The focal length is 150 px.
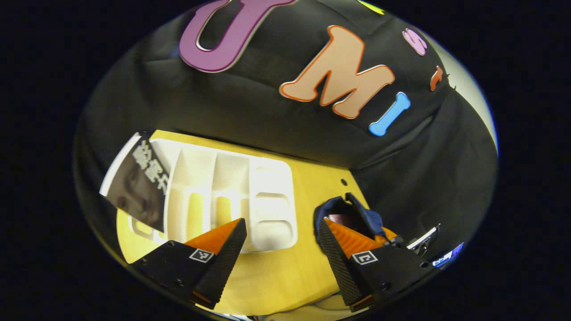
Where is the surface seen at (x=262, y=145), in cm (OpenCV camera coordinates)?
(-9.4, -8.0, 55.8)

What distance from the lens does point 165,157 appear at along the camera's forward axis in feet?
0.79

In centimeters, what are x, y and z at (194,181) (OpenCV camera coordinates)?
(-26.2, 6.1, 34.2)

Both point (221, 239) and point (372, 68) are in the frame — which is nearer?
point (221, 239)

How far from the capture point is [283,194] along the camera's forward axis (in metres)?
0.31

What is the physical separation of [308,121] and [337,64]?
24.2cm

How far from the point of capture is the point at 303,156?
0.66 metres

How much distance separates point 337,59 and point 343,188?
672 mm

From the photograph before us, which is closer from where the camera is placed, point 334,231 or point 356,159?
point 334,231

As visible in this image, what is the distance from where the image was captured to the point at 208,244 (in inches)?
3.18

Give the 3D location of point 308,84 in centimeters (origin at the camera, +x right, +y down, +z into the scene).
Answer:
(5.8, -23.9, 32.8)

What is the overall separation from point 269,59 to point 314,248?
0.65 metres

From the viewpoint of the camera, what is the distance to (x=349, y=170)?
886 millimetres

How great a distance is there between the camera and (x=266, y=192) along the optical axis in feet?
0.96

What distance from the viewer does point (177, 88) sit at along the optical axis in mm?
259

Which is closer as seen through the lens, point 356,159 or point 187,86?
point 187,86

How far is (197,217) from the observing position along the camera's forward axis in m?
0.32

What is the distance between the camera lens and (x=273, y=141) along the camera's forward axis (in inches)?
21.35

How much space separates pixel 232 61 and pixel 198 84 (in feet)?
0.39

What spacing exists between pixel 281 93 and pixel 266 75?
76 millimetres

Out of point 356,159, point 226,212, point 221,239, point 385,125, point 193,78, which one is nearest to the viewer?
point 221,239

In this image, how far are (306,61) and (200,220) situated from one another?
54.8 centimetres

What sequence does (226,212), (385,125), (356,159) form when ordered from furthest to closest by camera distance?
(356,159) > (385,125) > (226,212)
